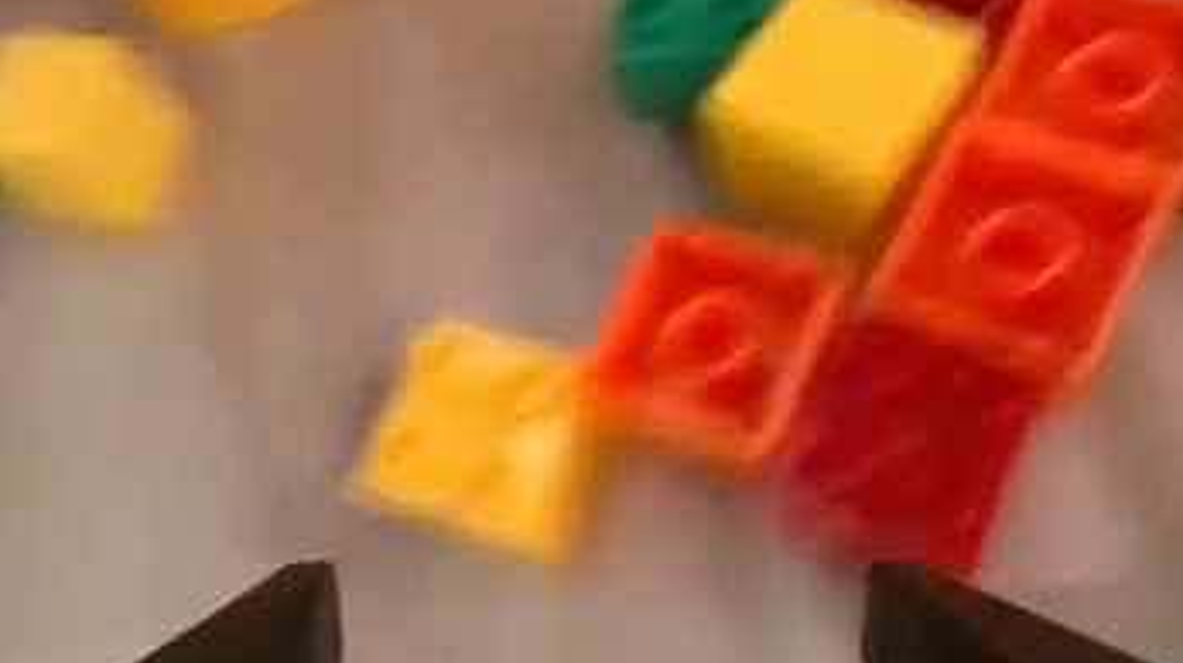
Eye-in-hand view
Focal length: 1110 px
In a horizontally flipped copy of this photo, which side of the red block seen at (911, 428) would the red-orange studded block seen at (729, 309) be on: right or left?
Right.
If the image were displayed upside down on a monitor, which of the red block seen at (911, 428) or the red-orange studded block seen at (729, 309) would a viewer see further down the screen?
The red-orange studded block.
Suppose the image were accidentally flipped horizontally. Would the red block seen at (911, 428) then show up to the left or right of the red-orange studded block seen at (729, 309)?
Left.
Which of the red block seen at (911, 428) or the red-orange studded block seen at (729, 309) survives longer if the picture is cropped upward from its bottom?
The red-orange studded block.
